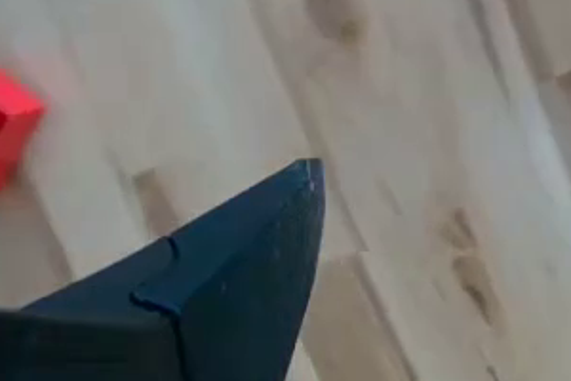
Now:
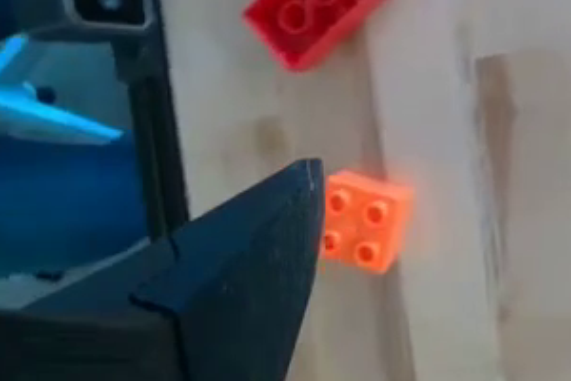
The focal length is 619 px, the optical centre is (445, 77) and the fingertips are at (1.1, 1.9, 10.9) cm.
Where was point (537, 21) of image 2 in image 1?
[174, 131]
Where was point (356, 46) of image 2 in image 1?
[19, 185]
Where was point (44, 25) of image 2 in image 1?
out of view
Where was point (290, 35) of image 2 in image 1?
out of view
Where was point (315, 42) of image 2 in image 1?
out of view
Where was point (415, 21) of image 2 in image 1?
[67, 150]
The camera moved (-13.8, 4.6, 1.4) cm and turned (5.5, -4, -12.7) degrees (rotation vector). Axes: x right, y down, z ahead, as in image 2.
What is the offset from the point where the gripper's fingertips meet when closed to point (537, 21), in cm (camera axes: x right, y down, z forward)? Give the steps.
Match in image 1: (174, 131)
Lens distortion: small
Without the rotation = (174, 131) rotated by (-5.5, 4, 12.7) degrees = (210, 133)
Parallax in x = 210 - 537 = -327 px
Pixels from centre = 210 - 445 = -235 px
Depth = (focal length * move right - pixels from centre * move ahead) / parallax = (619 * (-13.8) - (-235) * 1.4) / (-327) = (-8542.2 - (-329)) / (-327) = -8213.2 / (-327) = 25.1 cm
Right of the camera = (x - centre x) * depth / focal length = (537 - 445) * 25.1 / 619 = 3.7 cm
Down from the camera = (y - centre y) * depth / focal length = (21 - 77) * 25.1 / 619 = -2.3 cm
Offset = (right, down, depth) - fingertips = (3.7, -2.3, 25.1) - (1.1, 1.9, 10.9) = (2.6, -4.2, 14.2) cm
Between the fingers? no
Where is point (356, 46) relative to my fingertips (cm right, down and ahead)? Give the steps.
Match in image 1: (19, 185)
Lens distortion: small
Without the rotation = (19, 185) rotated by (-5.5, 4, 12.7) degrees = (55, 151)
Parallax in x = 55 - 356 = -301 px
Pixels from centre = 55 - 445 = -390 px
Depth = (focal length * move right - pixels from centre * move ahead) / parallax = (619 * (-13.8) - (-390) * 1.4) / (-301) = (-8542.2 - (-546)) / (-301) = -7996.2 / (-301) = 26.6 cm
Right of the camera = (x - centre x) * depth / focal length = (356 - 445) * 26.6 / 619 = -3.8 cm
Down from the camera = (y - centre y) * depth / focal length = (46 - 77) * 26.6 / 619 = -1.3 cm
Offset = (right, down, depth) - fingertips = (-3.8, -1.3, 26.6) - (1.1, 1.9, 10.9) = (-4.9, -3.2, 15.7) cm
Between the fingers? no
